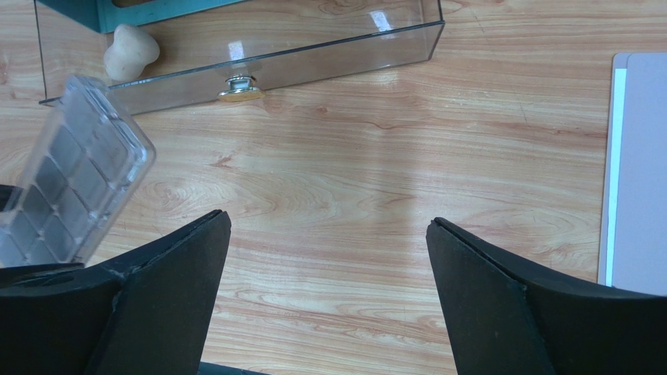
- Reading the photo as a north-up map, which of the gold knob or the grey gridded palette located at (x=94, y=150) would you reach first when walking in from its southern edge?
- The grey gridded palette.
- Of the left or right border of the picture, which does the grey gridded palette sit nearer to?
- Left.
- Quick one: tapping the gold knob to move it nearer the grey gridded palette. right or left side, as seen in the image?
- Right.
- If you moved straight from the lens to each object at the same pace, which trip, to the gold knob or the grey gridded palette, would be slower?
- The gold knob.
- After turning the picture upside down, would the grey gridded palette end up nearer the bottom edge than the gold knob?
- No.
